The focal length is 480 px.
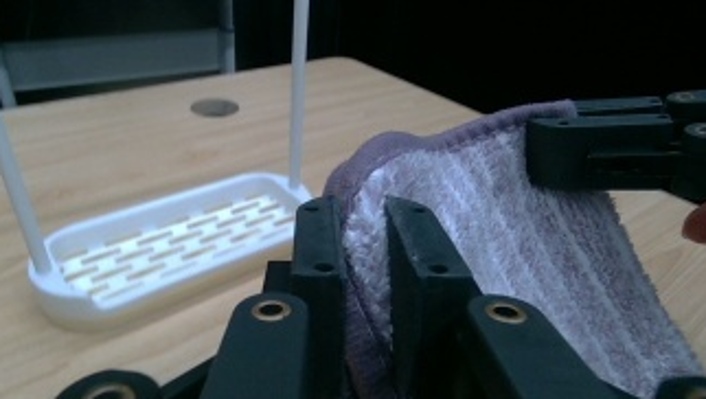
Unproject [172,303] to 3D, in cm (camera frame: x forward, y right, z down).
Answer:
(25.1, -9.9, 5.7)

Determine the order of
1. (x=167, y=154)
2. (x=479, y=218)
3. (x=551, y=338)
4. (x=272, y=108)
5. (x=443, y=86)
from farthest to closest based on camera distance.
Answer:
(x=443, y=86)
(x=272, y=108)
(x=167, y=154)
(x=479, y=218)
(x=551, y=338)

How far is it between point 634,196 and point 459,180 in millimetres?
349

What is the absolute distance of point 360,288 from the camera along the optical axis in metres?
0.095

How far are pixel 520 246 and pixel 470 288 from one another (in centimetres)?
8.4

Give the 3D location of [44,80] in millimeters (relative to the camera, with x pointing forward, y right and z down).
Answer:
(1456, -991, -386)

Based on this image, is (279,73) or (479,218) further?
(279,73)

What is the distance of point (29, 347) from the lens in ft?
0.715

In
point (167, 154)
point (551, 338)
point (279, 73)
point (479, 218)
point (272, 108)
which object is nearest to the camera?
point (551, 338)

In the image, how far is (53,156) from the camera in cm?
37.1

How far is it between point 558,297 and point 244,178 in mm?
229

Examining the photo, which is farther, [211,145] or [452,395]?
[211,145]

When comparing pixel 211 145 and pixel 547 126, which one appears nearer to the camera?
pixel 547 126

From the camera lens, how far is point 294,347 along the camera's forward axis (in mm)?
60

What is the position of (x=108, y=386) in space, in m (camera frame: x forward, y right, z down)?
(0.054, -0.029, 0.023)

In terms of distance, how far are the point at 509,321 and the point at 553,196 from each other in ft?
0.364

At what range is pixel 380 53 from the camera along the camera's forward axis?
5.074 ft

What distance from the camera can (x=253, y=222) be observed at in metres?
0.304

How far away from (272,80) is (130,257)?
370 mm

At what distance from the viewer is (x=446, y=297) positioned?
0.243 feet

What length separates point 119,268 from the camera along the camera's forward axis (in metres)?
0.253

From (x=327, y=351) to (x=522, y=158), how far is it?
0.373ft

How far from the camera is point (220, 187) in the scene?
31.6cm
